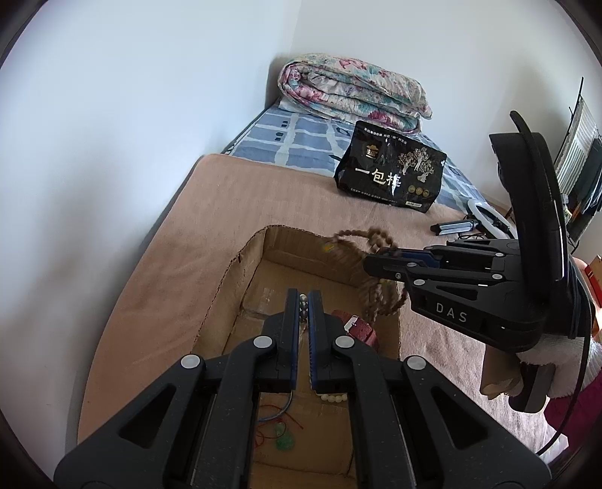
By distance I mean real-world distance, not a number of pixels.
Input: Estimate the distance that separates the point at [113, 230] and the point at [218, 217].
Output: approximately 16.7 centimetres
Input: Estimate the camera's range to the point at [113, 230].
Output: approximately 21.9 centimetres
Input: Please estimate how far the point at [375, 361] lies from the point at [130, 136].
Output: approximately 32.2 centimetres
